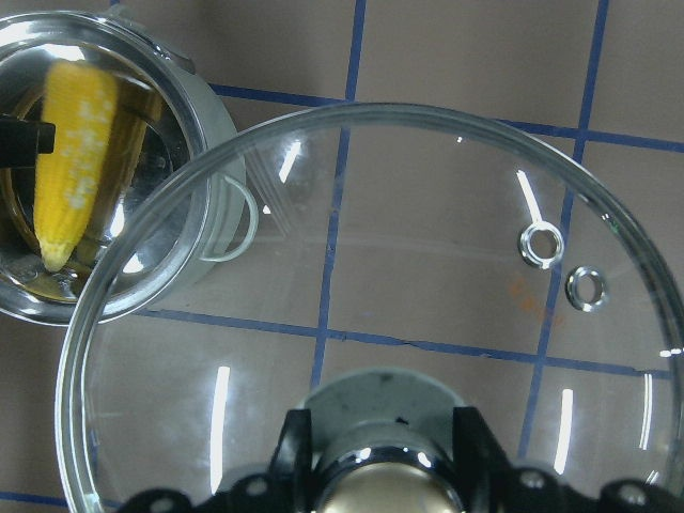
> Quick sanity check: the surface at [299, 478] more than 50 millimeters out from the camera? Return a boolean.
true
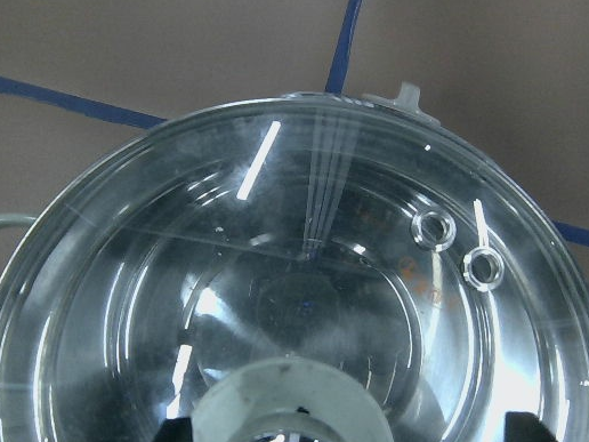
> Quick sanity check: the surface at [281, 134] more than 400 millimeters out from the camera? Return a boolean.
false
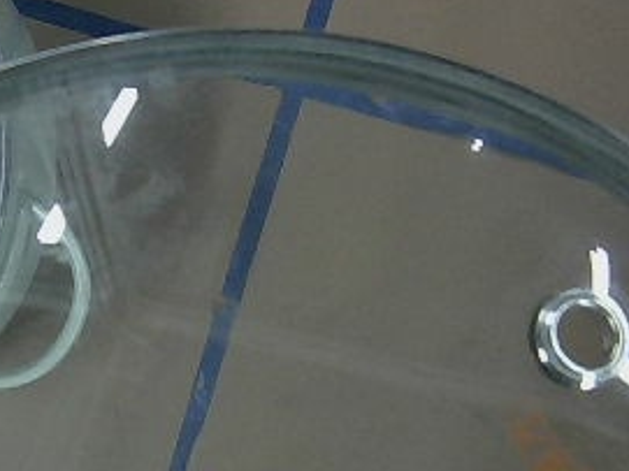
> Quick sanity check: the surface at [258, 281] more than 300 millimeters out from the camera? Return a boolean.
true
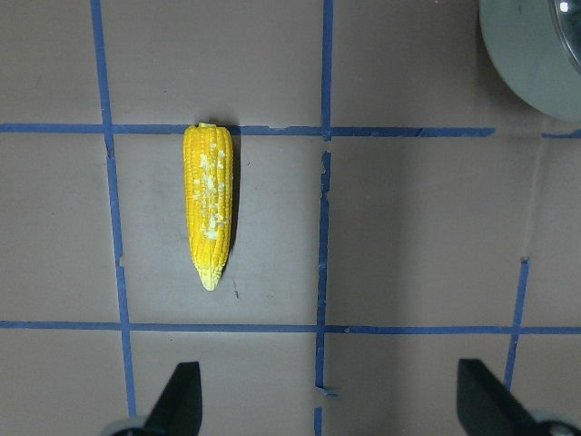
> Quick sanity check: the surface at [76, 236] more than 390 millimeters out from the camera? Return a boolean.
true
